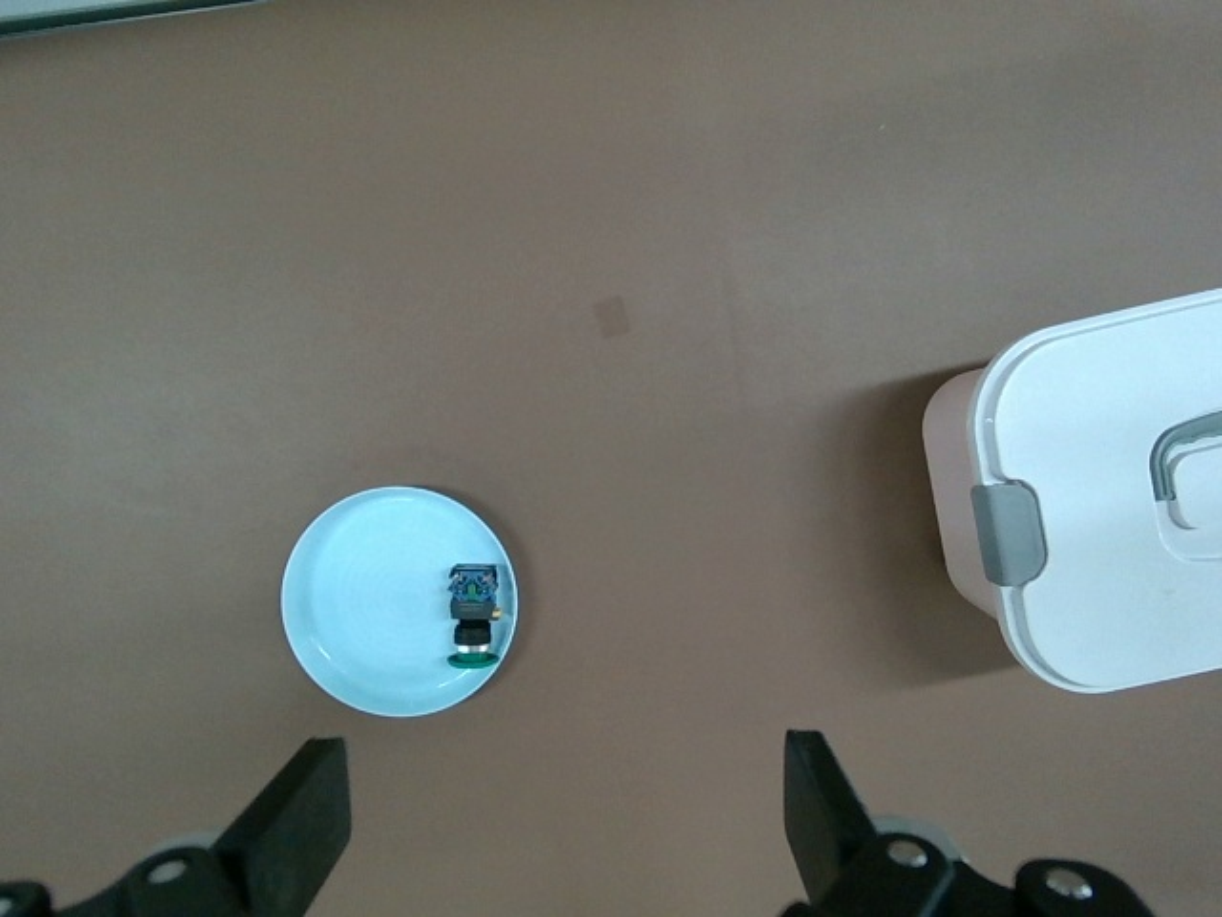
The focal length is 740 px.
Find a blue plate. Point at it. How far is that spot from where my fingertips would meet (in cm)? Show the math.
Where the fingertips would meet: pixel (570, 746), depth ~ 16.4 cm
Blue plate: pixel (361, 612), depth ~ 59.8 cm
Ahead = object depth - fingertip depth = 59.8 - 16.4 = 43.4 cm
Right of the fingertips ~ -19.6 cm
Down from the fingertips ~ 5.6 cm
Straight-line distance = sqrt(ahead**2 + right**2 + down**2) = sqrt(43.4**2 + (-19.6)**2 + 5.6**2) = 47.9 cm
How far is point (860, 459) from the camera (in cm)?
60.7
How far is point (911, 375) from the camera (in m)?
0.604
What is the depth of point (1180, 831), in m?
0.634
